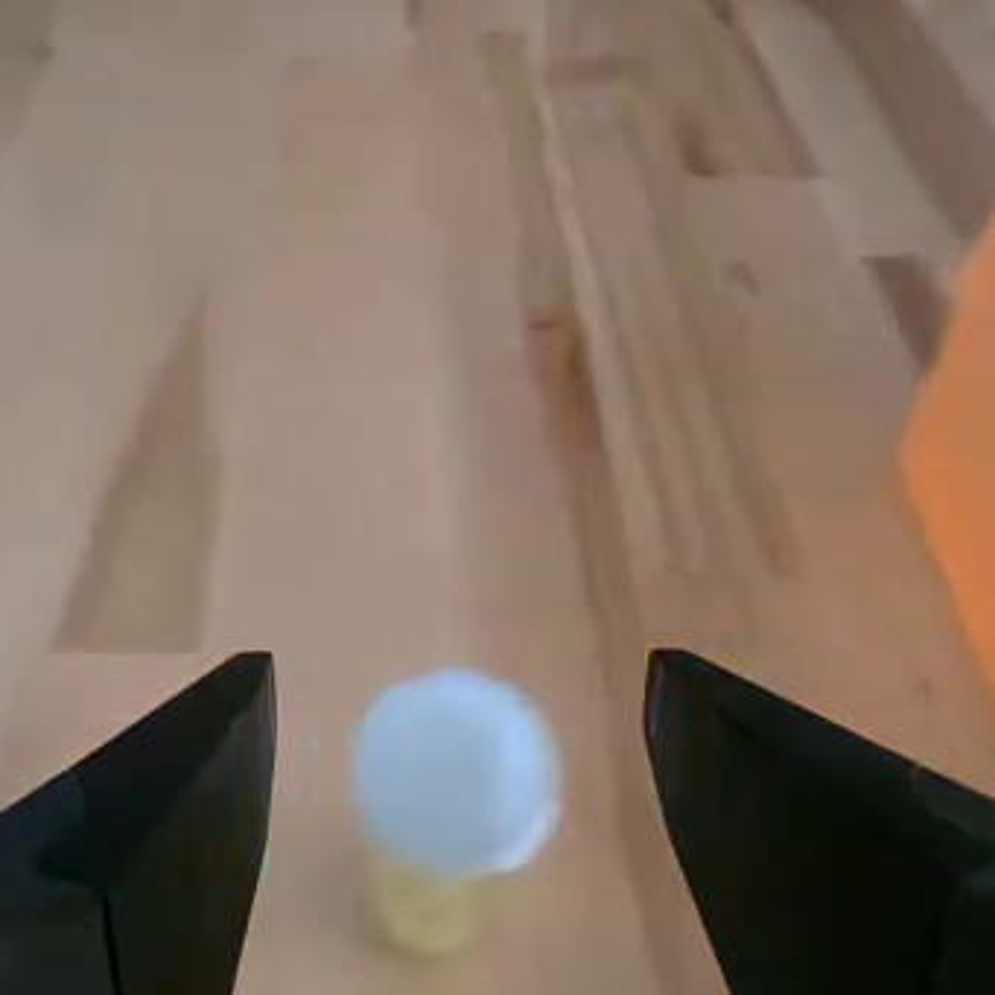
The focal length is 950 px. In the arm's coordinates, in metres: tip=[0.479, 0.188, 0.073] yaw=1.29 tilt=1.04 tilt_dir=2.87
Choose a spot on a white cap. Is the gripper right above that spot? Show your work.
White cap: pixel (456, 771)
Spot straight below the gripper: (465, 746)
Offset right in the picture ≈ -0.001 m
Offset up in the picture ≈ -0.003 m
Picture right, in the arm's axes = (cos(yaw), sin(yaw)) = (cos(1.29), sin(1.29)) = (0.277, 0.961)
Picture up, in the arm's axes = (-sin(yaw), cos(yaw)) = (-0.961, 0.277)
Move = offset right · picture right + offset up · picture up = -0.001 · (0.277, 0.961) + (-0.003) · (-0.961, 0.277) = (0.003, -0.002) m
Target = tip + move = (0.479, 0.188) + (0.003, -0.002) = (0.482, 0.186) m
Distance to move = √(0.003² + (-0.002)²) = 0.004 m
Lined up (within 0.02 m)? 0.004 < 0.02, so yes
